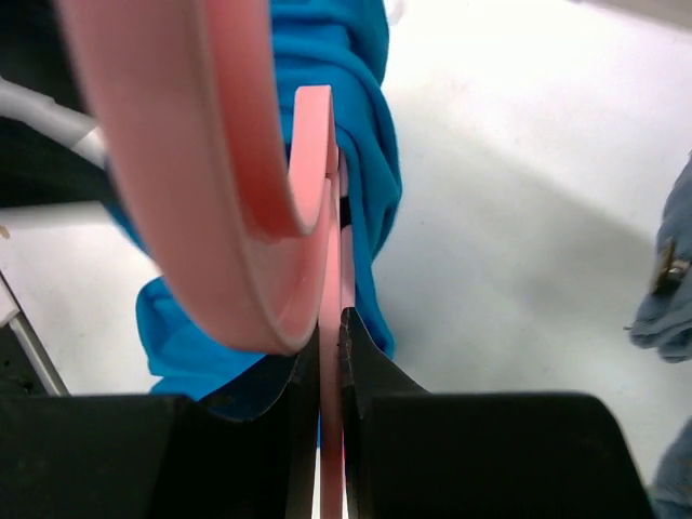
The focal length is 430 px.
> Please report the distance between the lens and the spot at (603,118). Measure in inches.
16.5 inches
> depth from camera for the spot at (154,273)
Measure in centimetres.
46.1 centimetres
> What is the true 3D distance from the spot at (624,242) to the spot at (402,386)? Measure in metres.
0.369 metres
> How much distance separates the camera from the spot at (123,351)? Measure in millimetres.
431 millimetres
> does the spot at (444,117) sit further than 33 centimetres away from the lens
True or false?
true
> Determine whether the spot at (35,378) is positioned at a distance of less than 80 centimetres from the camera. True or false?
true
